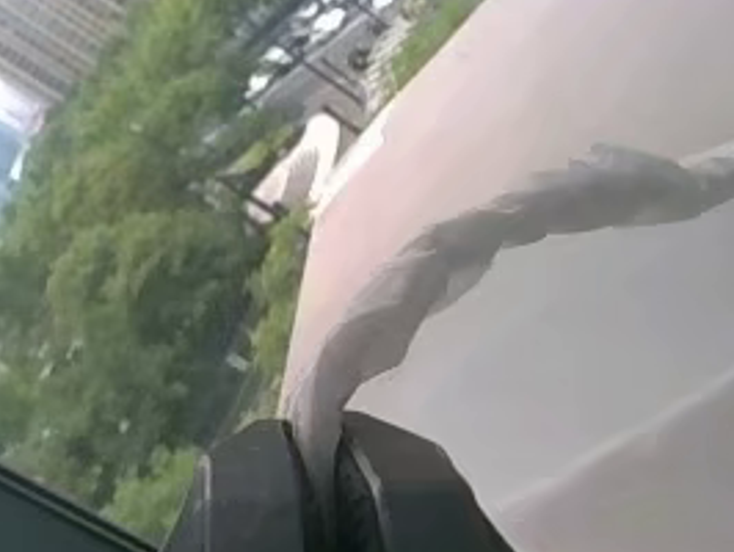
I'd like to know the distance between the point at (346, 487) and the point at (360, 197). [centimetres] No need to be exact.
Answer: 64cm
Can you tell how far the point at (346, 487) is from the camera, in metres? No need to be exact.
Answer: 0.08m
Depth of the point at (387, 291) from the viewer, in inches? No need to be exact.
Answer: 4in
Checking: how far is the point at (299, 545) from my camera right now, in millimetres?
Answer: 72mm
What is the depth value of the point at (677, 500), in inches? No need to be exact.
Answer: 11in
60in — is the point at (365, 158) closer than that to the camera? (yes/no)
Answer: yes
